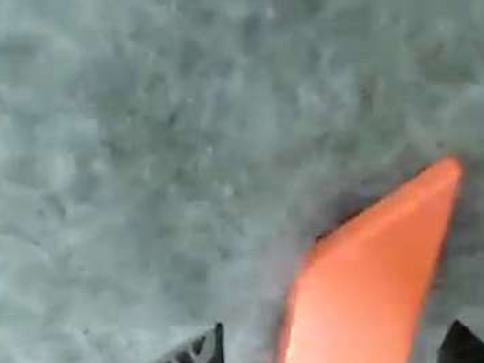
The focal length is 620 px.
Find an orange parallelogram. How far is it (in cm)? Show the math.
Position in the image: (363, 300)
Edges: (290, 290), (418, 330)
Size in pixels = √((418 - 290)² + (330 - 290)²) = 134 px
Physical size ≈ 2.5 cm
Depth = focal length × physical size / size in pixels = 620 × 2.5 / 134 = 11.6 cm
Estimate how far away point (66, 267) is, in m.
0.120
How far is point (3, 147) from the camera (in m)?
0.111
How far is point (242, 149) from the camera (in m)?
0.113
